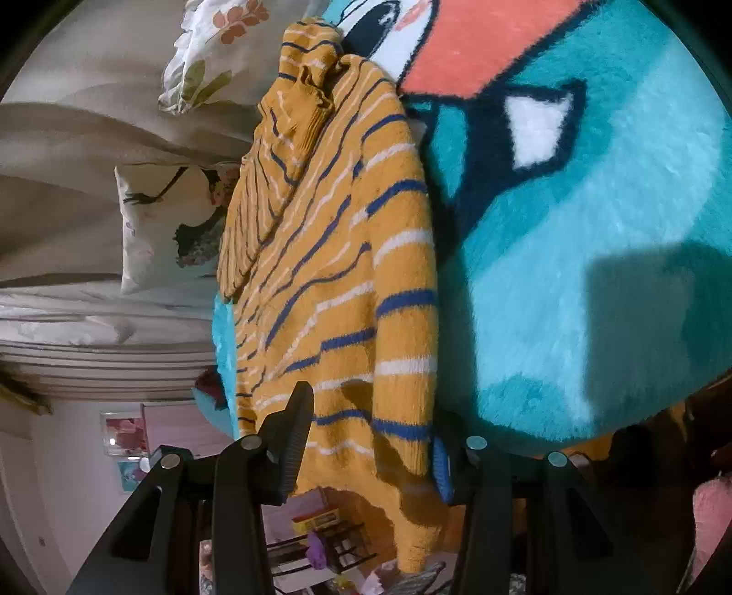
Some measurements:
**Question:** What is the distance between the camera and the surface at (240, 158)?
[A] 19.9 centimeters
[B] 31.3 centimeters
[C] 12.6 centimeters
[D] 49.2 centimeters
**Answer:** D

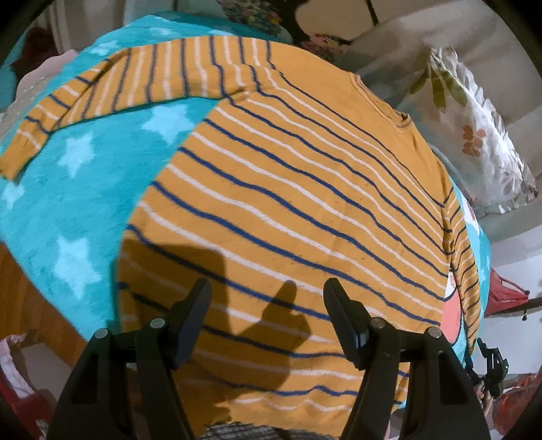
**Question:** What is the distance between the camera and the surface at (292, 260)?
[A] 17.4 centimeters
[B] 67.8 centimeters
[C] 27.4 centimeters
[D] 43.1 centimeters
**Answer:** A

